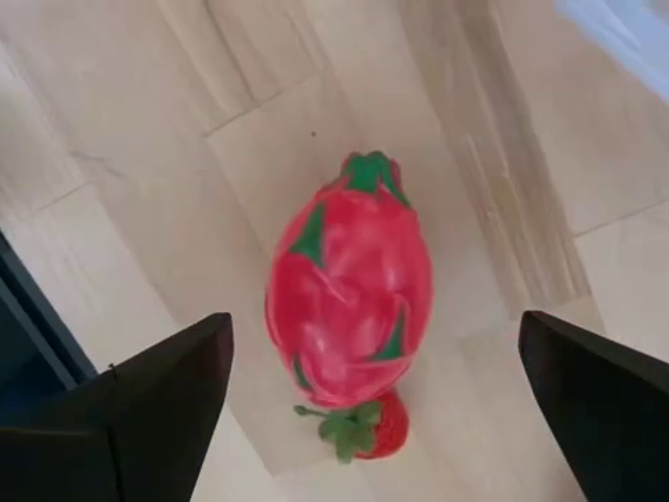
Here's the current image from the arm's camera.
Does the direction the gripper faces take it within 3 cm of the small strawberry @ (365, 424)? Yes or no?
no
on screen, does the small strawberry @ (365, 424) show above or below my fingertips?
below
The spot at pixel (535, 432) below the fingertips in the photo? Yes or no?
yes
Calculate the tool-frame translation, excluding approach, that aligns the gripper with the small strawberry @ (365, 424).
right 0.1 cm, then down 5.2 cm
